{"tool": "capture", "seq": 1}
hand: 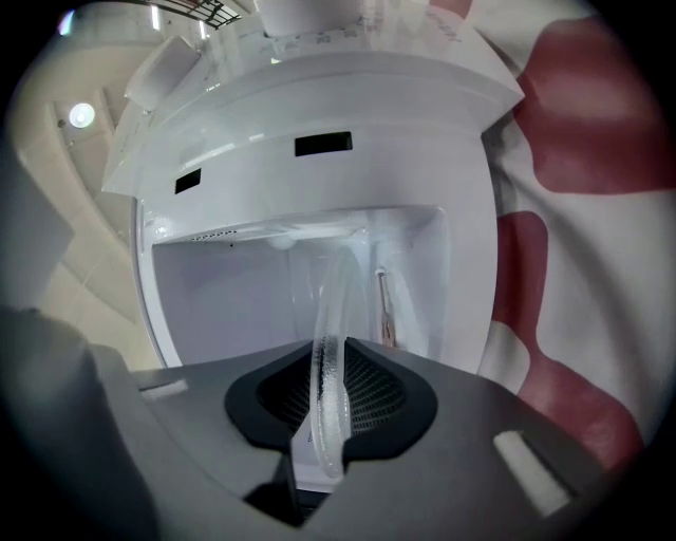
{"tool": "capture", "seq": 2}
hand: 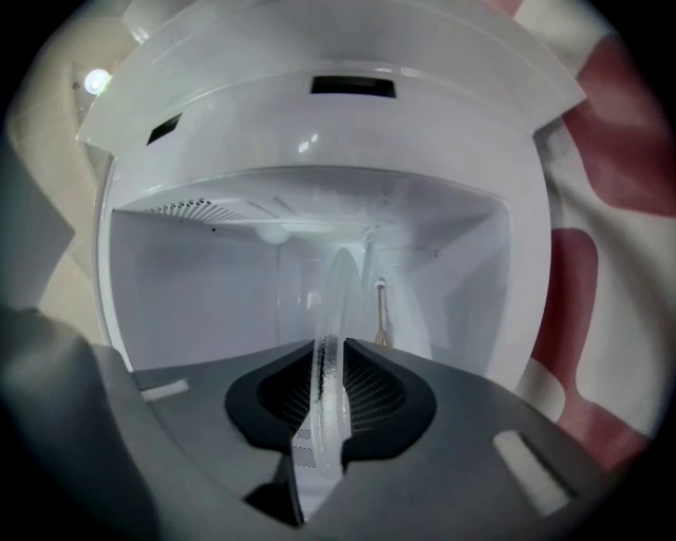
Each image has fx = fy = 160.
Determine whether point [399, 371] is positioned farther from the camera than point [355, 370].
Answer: no
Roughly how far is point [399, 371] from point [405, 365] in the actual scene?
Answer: around 7 mm
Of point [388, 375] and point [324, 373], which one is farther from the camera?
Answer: point [324, 373]
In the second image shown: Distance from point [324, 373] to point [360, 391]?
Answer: around 27 mm
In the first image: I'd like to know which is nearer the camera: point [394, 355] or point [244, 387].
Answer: point [244, 387]
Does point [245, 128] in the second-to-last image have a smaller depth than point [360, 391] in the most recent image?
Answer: yes
